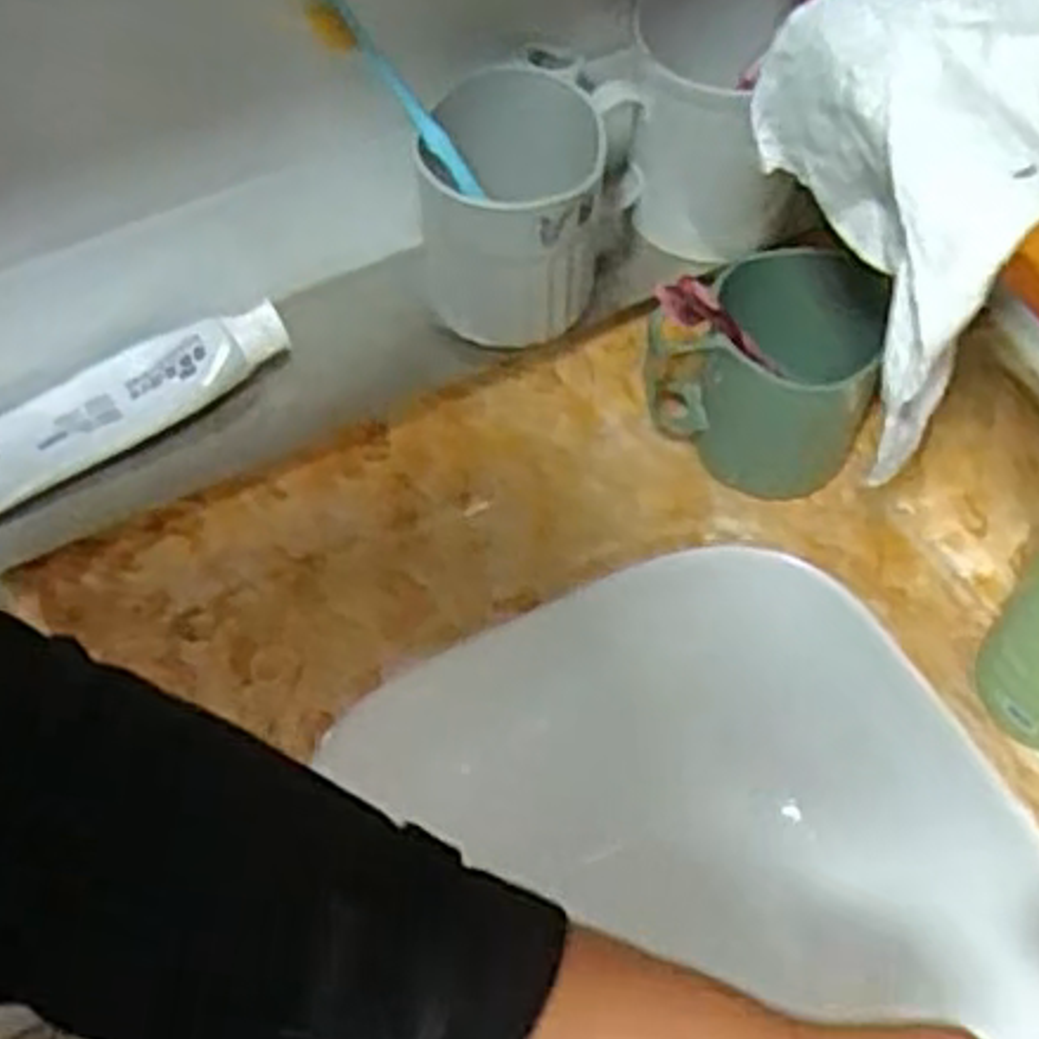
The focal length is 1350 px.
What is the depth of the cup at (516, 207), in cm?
63.9
